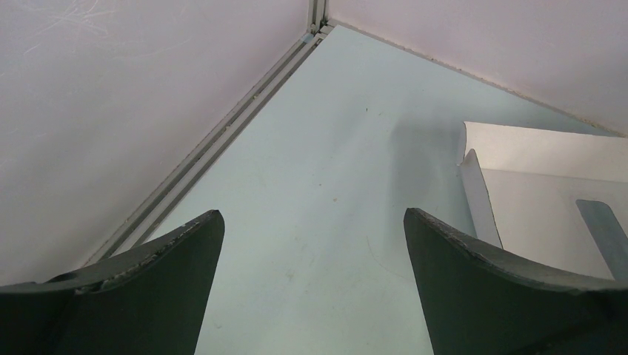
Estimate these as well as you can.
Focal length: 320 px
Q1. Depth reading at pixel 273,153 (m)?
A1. Pixel 273,153 is at a depth of 0.452 metres.

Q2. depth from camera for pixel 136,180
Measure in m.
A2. The z-distance from the camera to pixel 136,180 is 0.415 metres.

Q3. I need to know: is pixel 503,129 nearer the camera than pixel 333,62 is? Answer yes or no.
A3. Yes.

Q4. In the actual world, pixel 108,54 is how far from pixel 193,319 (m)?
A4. Measured in 3D, the distance from pixel 108,54 to pixel 193,319 is 0.305 metres.

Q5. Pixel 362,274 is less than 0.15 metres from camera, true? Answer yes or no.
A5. No.

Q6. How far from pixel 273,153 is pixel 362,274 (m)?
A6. Pixel 362,274 and pixel 273,153 are 0.202 metres apart.

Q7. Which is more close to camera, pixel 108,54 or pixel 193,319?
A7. Between pixel 193,319 and pixel 108,54, the nearer to the camera turns out to be pixel 193,319.

